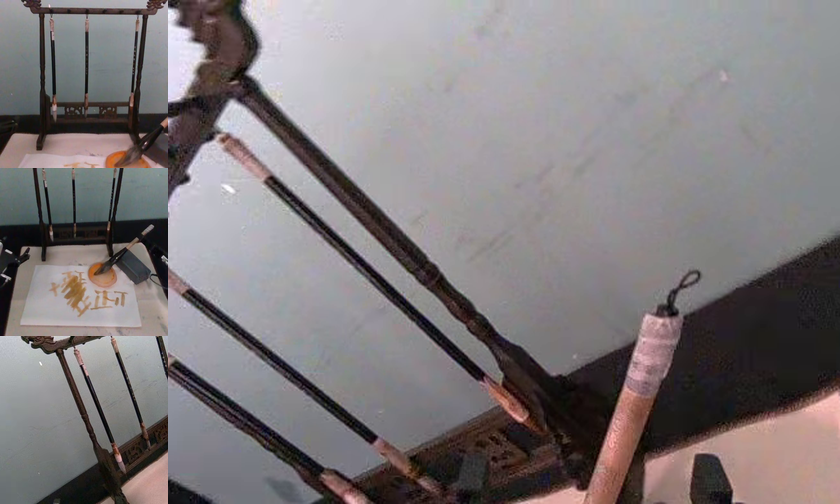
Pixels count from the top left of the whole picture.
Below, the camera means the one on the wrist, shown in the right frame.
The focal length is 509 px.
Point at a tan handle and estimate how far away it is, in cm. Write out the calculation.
Location: (616, 431)
Opposite edges: (616, 403), (649, 414)
Size in pixels = sqrt((649 - 616)^2 + (414 - 403)^2) = 35 px
Physical size ≈ 1.4 cm
Distance from the camera = focal length * physical size / size in pixels = 509 * 1.4 / 35 = 20.4 cm
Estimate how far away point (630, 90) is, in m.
0.369
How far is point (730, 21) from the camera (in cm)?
33.2
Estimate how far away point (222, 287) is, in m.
0.576
